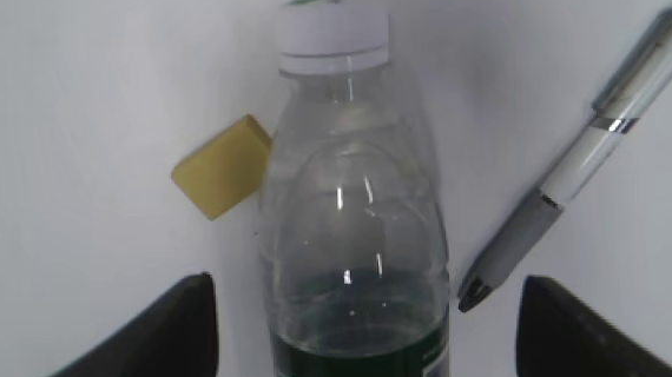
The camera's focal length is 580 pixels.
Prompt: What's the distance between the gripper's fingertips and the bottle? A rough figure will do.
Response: 4 cm

